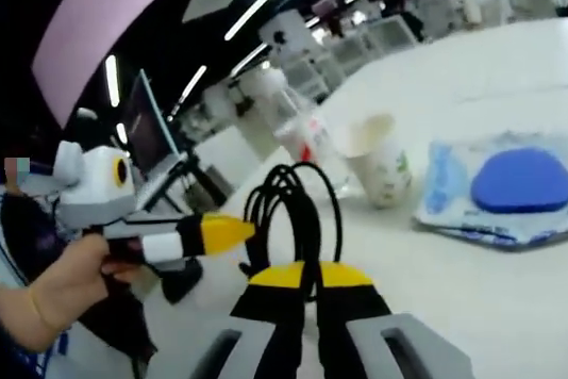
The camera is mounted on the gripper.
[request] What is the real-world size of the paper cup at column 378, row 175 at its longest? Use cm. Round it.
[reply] Approximately 10 cm.
